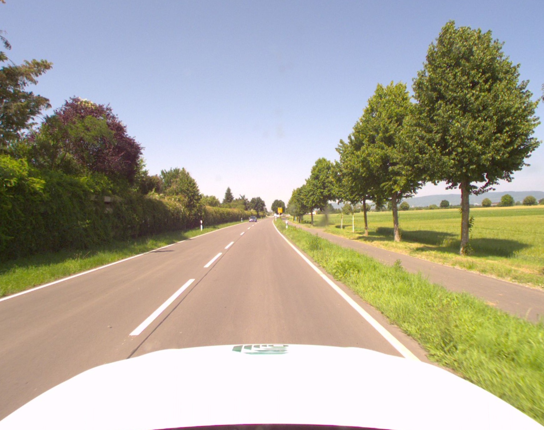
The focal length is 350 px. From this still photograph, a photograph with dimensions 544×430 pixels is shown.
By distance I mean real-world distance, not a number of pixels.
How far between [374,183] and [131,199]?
16.8 meters

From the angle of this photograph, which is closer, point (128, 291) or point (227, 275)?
point (128, 291)

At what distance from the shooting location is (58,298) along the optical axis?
6513 millimetres

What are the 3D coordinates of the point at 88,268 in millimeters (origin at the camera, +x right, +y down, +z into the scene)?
(-5593, 1609, 10209)

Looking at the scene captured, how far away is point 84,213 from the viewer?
47.7 feet

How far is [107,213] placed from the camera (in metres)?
16.8

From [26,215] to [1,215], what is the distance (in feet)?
3.33

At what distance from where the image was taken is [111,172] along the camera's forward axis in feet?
69.1

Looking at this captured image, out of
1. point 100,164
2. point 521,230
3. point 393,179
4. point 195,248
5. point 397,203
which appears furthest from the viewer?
point 521,230

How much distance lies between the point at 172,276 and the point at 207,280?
3.74 ft

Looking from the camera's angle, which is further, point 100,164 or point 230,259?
point 100,164

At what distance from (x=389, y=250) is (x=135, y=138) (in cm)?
1602

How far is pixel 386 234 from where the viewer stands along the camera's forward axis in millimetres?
35231

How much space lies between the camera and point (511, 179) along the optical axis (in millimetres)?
17663

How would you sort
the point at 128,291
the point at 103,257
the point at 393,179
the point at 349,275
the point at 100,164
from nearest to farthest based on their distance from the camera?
the point at 128,291, the point at 349,275, the point at 103,257, the point at 100,164, the point at 393,179

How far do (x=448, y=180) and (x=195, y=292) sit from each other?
1617 cm

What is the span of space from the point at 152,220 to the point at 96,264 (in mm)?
12067

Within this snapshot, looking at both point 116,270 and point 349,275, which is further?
point 116,270

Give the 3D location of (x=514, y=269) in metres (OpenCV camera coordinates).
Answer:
(8.73, 1.97, 13.05)

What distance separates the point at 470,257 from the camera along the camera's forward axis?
16.9 meters

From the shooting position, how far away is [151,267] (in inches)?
416

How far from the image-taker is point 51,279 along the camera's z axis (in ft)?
27.8

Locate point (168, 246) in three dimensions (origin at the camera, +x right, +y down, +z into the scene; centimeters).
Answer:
(-556, 165, 1807)
